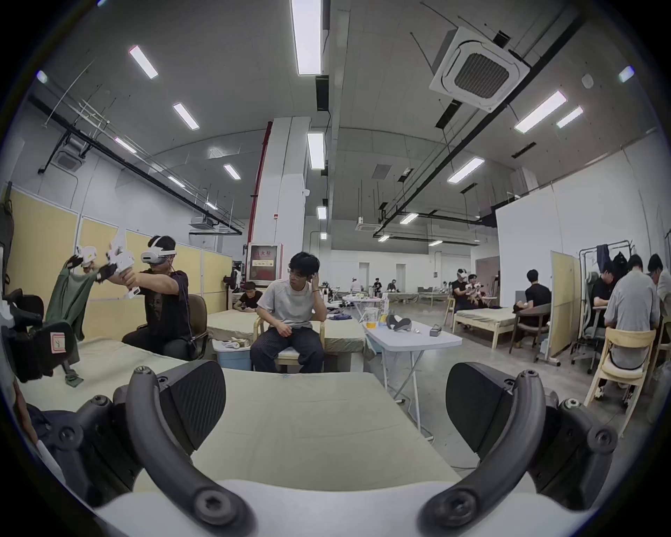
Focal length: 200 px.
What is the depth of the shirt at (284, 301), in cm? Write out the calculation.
Real size ≈ 44.6 cm
Endpoints: (259, 299), (313, 305)
Size in pixels = √((313 - 259)² + (305 - 299)²) = 54 px
Distance = focal length × real size / size in pixels = 200 × 44.6 / 54 = 165.2 cm
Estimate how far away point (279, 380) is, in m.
0.858
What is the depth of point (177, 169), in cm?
578.1
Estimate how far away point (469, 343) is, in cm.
278.2
